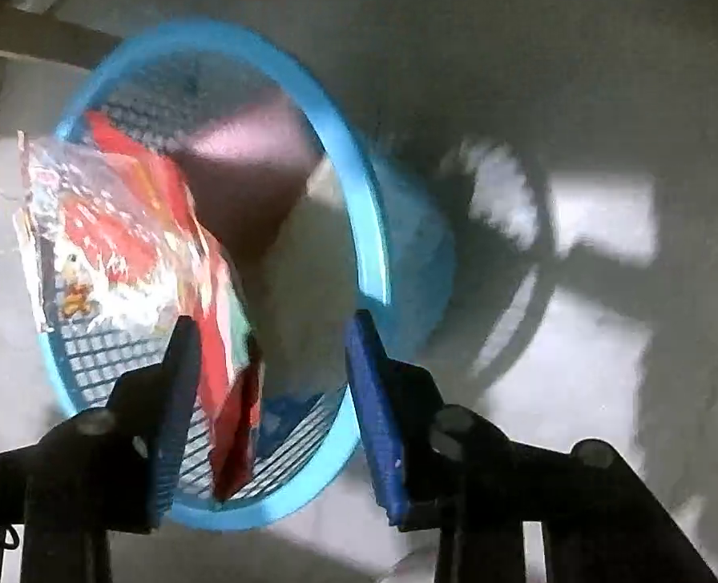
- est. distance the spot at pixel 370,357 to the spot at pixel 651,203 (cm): 28
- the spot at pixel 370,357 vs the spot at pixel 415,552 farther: spot at pixel 415,552
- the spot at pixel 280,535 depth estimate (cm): 48
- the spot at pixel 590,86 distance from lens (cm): 29
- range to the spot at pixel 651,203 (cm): 29
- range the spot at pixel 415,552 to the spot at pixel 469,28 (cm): 44
